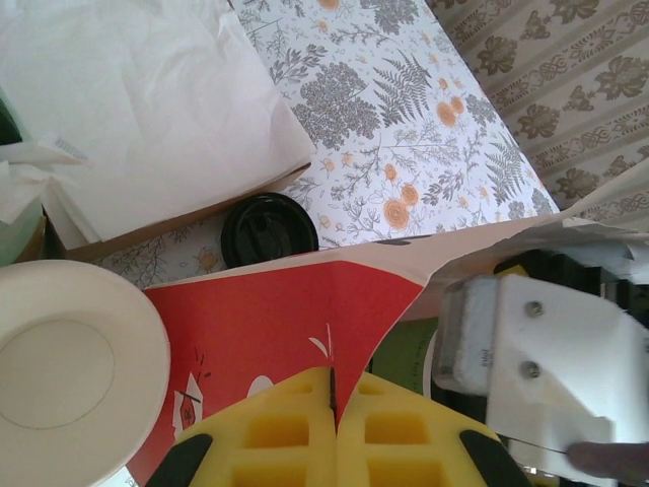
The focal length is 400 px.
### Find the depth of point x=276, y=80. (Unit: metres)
Estimated at 0.440 m.

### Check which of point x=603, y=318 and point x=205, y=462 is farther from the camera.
Point x=603, y=318 is the farther one.

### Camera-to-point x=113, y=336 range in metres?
About 0.167 m.

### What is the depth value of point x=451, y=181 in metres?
0.564 m or so.

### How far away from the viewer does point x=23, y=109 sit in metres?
Maybe 0.267 m.

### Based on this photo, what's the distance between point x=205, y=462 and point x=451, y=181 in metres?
Close to 0.557 m.

